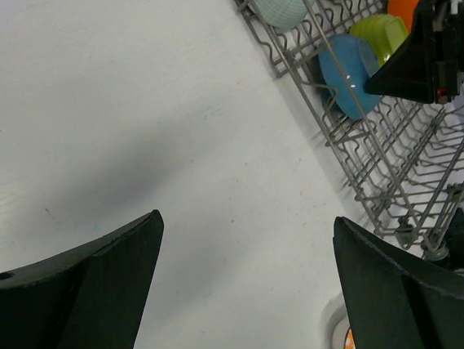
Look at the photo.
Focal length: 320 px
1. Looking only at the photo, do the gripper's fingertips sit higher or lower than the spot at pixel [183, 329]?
Higher.
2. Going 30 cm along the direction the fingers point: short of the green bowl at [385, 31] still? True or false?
True.
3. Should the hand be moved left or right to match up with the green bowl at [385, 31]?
Right.
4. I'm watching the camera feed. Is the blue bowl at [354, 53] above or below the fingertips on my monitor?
Above.
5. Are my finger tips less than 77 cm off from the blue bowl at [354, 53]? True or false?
True.
